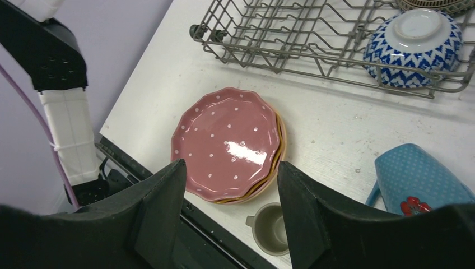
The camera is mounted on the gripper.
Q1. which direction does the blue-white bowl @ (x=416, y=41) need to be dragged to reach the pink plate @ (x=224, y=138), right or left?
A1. Left

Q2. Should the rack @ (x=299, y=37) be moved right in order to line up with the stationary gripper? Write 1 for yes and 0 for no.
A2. 0

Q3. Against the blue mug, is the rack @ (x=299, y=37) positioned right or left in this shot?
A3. Left

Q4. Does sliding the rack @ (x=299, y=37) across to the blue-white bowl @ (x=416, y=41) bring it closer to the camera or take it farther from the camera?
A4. Closer

